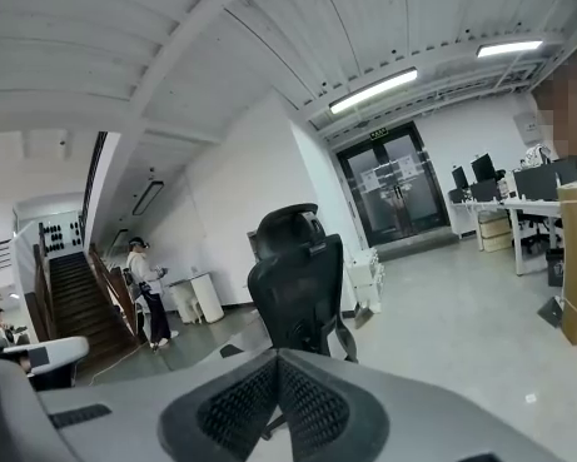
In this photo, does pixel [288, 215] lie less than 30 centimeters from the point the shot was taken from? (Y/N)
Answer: N
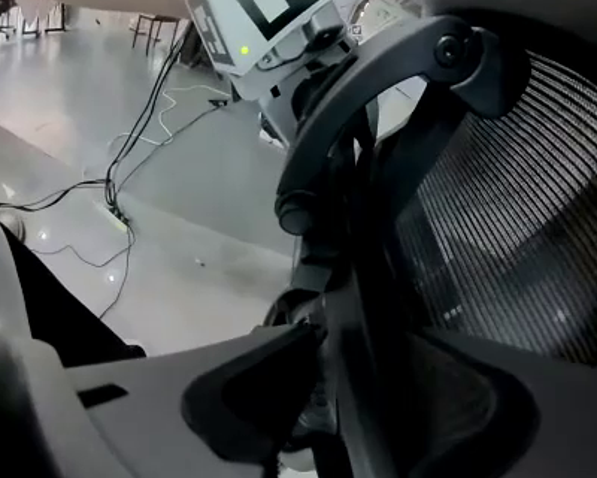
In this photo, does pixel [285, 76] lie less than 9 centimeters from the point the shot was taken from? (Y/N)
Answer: N
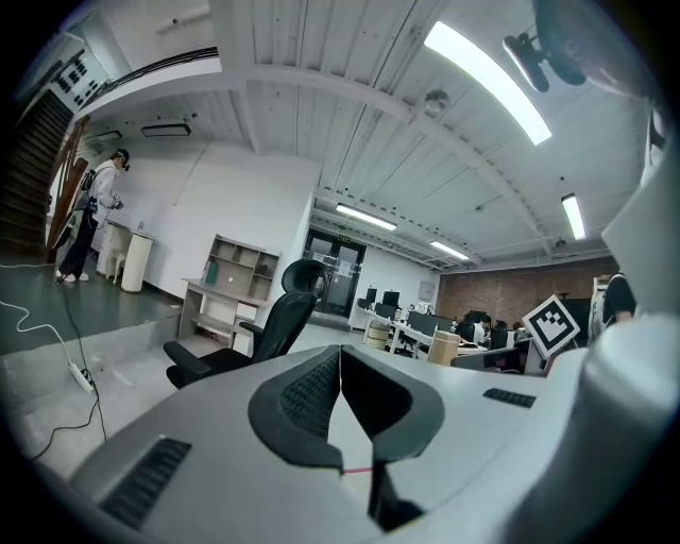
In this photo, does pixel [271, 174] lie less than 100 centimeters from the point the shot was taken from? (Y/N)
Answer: N
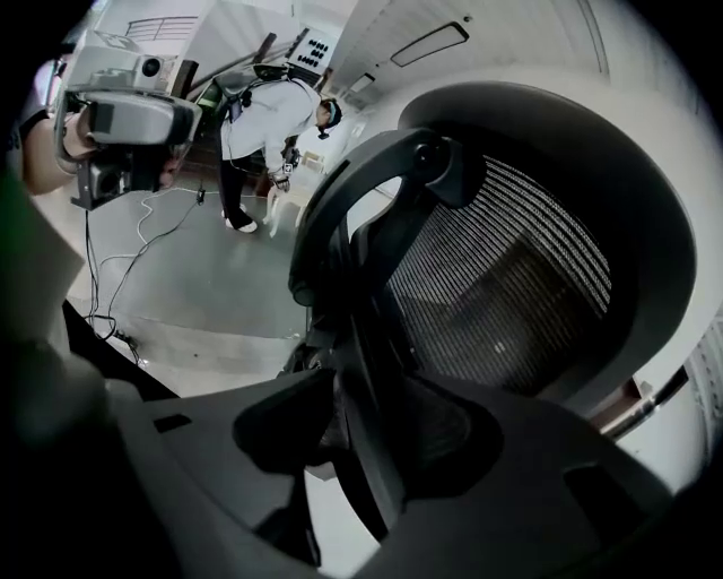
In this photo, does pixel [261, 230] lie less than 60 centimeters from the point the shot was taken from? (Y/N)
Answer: N
